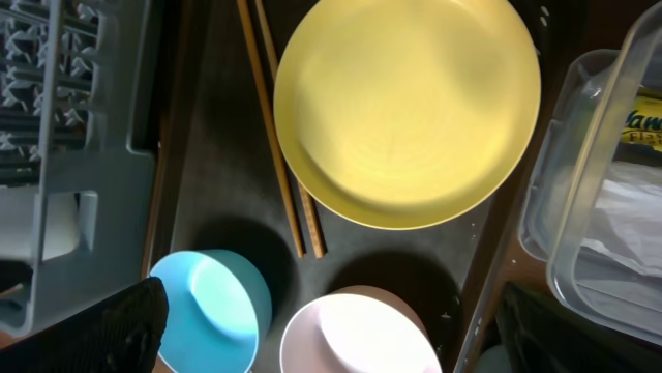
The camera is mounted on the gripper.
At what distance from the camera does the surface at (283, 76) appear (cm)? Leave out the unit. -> 26.5
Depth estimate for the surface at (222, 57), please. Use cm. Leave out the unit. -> 30.0
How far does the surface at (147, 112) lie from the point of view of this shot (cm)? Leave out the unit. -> 32.1
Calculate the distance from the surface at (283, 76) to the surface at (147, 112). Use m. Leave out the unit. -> 0.150
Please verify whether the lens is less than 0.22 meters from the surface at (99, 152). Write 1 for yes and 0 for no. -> 0
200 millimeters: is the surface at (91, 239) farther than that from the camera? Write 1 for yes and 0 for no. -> 1
